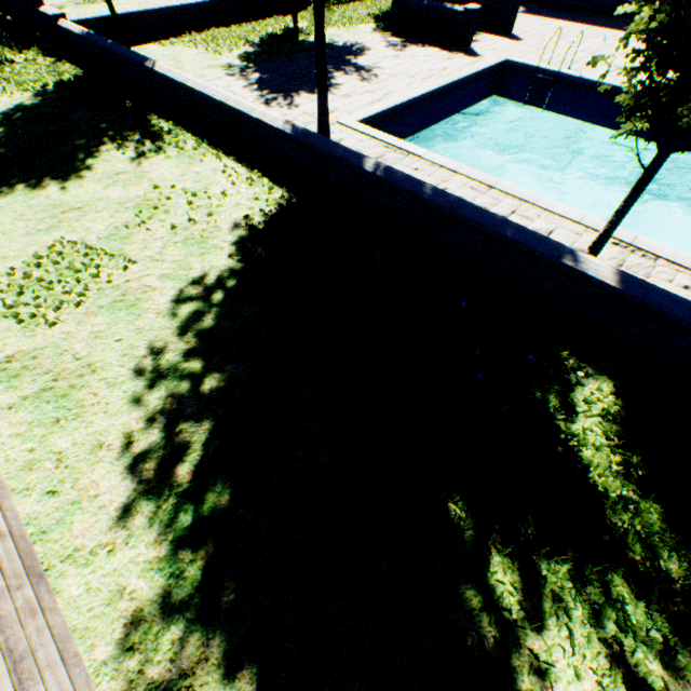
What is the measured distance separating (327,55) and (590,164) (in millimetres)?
9629

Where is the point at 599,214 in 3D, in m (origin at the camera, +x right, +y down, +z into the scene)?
(7.37, -3.80, 10.01)

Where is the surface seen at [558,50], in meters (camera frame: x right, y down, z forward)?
(7.74, -10.72, 12.54)

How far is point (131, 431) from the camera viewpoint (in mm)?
3600

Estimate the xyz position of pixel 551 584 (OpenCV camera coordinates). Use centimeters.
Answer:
(170, 198, 285)

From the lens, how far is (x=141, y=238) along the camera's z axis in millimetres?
5562

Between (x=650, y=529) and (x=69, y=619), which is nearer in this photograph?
(x=69, y=619)

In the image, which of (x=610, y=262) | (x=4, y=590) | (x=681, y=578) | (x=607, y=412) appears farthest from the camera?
(x=610, y=262)

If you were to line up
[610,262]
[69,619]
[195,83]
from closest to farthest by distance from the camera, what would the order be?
[69,619], [610,262], [195,83]

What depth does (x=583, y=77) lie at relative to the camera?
10555 millimetres

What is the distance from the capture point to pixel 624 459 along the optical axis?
3.46 m

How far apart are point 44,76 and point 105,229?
8.60 meters

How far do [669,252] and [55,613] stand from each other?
858 cm

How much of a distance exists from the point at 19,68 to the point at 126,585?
15.2m

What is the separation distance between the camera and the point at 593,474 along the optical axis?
11.1 feet

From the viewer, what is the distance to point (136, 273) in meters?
5.05

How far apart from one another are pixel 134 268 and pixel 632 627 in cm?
676

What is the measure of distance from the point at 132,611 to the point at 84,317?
3513 millimetres

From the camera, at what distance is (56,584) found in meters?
2.81

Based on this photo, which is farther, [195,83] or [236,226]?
[195,83]

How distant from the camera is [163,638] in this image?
2.62 m

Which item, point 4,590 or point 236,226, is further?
point 236,226

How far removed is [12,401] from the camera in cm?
379
